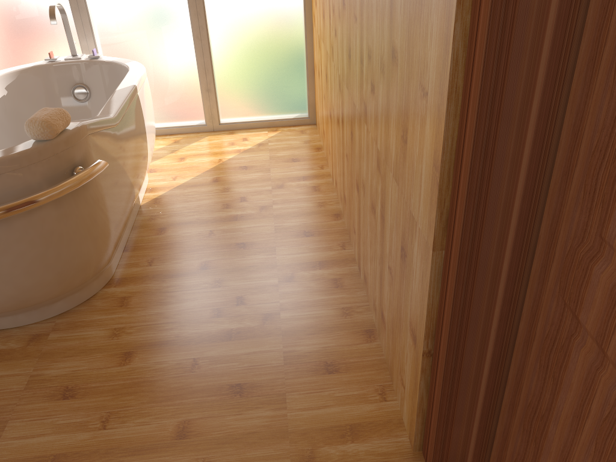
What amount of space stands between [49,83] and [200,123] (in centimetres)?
96

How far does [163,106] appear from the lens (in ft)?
11.6

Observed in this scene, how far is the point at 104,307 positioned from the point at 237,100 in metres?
1.94

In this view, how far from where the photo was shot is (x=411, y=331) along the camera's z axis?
136 cm

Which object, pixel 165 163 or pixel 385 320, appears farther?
pixel 165 163

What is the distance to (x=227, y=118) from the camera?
362 cm

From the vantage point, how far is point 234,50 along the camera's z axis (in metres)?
3.40

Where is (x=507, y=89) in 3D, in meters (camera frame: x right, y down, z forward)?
(0.32, -0.23, 0.86)

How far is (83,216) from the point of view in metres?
1.84

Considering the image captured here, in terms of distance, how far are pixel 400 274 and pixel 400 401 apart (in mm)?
410

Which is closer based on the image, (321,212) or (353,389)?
(353,389)

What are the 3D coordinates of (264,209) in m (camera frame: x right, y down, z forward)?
(-0.21, -0.11, 2.65)

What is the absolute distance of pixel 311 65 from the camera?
345 cm

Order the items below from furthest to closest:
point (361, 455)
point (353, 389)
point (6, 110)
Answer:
point (6, 110) → point (353, 389) → point (361, 455)

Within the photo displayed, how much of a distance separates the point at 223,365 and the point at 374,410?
516 mm

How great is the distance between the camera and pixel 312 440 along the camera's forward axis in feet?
4.91

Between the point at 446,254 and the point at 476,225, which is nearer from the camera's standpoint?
the point at 476,225

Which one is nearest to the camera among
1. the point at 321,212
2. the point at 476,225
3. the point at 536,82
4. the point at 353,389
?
the point at 536,82

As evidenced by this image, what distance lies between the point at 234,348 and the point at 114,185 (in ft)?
2.64

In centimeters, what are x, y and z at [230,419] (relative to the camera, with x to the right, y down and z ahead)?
(-23, 56, 157)

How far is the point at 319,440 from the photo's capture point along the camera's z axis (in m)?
1.50

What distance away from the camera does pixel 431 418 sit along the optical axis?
1.33 meters

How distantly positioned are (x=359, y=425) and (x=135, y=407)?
0.68 metres
